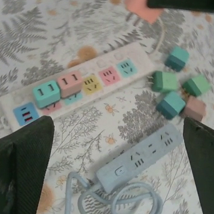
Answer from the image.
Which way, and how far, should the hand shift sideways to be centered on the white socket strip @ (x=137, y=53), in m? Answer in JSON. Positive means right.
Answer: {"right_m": 0.041}
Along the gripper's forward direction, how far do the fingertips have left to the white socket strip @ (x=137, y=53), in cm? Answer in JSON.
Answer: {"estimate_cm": 30.1}
